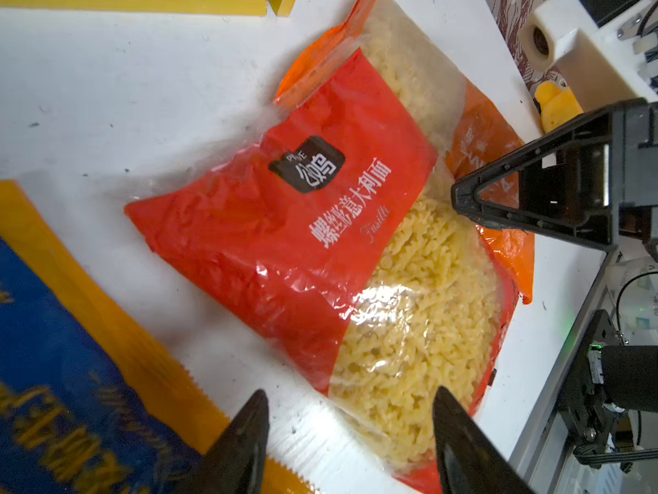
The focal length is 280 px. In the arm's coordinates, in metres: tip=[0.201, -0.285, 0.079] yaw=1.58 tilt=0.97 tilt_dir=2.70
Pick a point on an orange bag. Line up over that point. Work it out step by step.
Orange bag: pixel (459, 119)
Spot straight below the gripper: (280, 383)
Offset right in the picture ≈ 0.129 m
Offset up in the picture ≈ 0.195 m
Picture right, in the arm's axes = (cos(yaw), sin(yaw)) = (cos(1.58), sin(1.58)) = (-0.009, 1.000)
Picture up, in the arm's axes = (-sin(yaw), cos(yaw)) = (-1.000, -0.009)
Move = offset right × picture right + offset up × picture up = 0.129 × (-0.009, 1.000) + 0.195 × (-1.000, -0.009) = (-0.196, 0.127) m
Goal = tip + move = (0.201, -0.285) + (-0.196, 0.127) = (0.005, -0.158) m
Distance to move = √((-0.196)² + 0.127²) = 0.234 m
Lined up already (within 0.02 m)? 0.234 ≥ 0.02, so no
